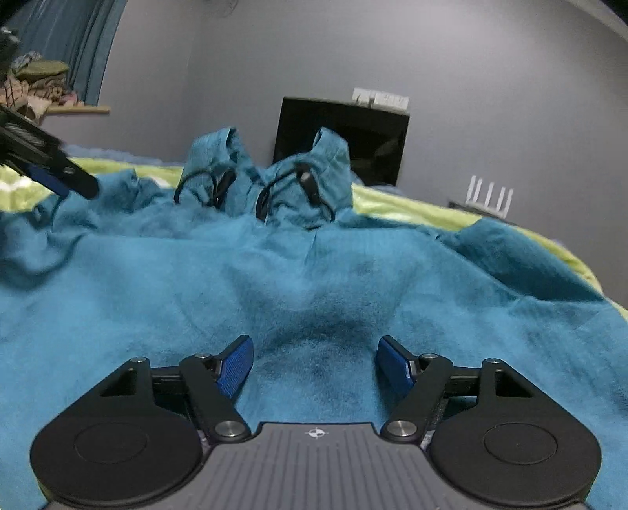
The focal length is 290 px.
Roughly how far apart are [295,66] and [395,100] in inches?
32.15

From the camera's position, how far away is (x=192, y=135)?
2.283 metres

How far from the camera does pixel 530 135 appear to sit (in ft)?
4.671

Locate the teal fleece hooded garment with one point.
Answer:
(314, 283)

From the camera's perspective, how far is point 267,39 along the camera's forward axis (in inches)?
72.14

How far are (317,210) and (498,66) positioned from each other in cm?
205.1

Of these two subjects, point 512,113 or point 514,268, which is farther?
point 512,113

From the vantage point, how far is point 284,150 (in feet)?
6.186

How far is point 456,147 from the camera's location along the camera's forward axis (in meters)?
1.651

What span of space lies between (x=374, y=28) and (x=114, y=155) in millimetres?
1978

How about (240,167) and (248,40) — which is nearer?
(240,167)

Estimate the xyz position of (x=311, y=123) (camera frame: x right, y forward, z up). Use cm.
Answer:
(-2.9, 176.8, 98.5)

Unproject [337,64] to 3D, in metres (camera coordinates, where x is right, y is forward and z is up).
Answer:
(0.156, 1.744, 1.514)

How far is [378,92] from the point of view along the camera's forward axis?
5.659 feet

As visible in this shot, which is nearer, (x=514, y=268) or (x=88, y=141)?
(x=514, y=268)

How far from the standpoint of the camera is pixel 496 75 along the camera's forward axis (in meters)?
1.385

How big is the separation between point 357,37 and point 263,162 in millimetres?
1228

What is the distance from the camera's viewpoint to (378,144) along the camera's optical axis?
1696 mm
